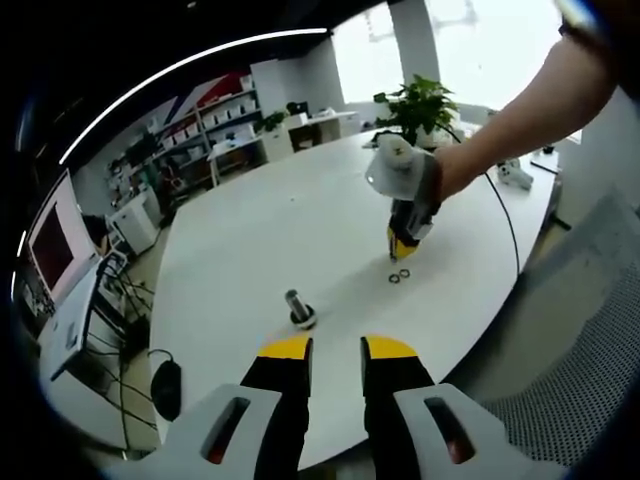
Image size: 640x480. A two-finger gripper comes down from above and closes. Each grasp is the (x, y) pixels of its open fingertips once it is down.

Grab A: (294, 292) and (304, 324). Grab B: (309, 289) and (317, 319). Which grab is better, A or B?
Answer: A

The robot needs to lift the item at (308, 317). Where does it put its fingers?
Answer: [[286, 316], [312, 302]]

